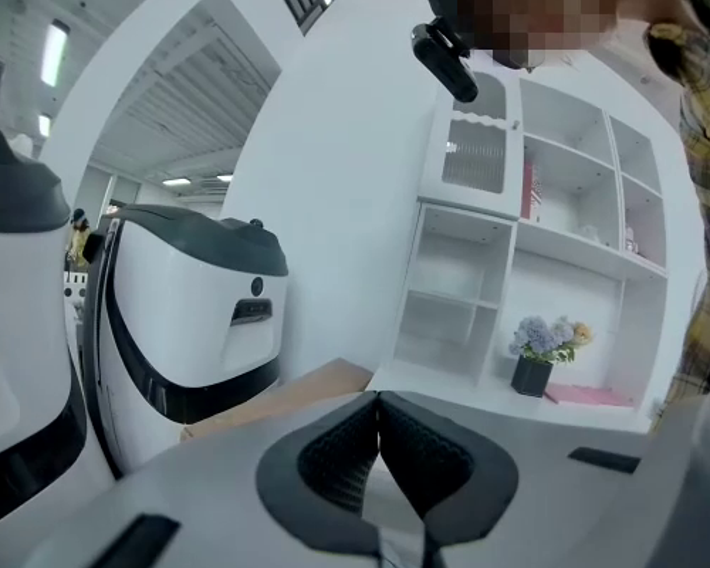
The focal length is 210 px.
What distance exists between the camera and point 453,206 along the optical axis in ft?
1.796

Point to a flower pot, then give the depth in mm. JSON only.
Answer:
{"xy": [550, 345], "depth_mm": 404}

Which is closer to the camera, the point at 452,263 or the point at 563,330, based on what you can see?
the point at 563,330

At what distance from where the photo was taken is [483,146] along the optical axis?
0.517 metres

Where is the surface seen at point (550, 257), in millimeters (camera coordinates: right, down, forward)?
(758, -108, 644)

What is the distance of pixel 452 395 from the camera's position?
47.9cm

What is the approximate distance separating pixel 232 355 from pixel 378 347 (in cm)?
52.6

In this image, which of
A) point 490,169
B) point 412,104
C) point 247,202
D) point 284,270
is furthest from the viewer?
point 247,202

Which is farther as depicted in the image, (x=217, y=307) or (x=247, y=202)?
(x=247, y=202)

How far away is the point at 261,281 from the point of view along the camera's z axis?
0.586 meters

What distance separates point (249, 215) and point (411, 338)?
101.9cm

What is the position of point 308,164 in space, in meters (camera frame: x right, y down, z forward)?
(-0.235, -0.595, 0.983)

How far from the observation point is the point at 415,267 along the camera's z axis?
0.807 m

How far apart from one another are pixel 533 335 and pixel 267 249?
77.9 cm

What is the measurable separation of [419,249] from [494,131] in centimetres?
49.0

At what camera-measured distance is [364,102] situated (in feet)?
3.001

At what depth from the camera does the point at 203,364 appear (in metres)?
0.424

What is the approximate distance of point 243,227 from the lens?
51.0 cm
